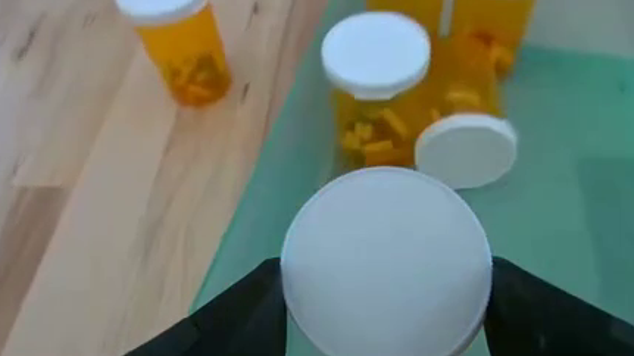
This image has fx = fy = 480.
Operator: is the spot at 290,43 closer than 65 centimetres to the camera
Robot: Yes
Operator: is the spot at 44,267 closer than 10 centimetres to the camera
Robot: No
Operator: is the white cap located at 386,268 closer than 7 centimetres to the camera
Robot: No
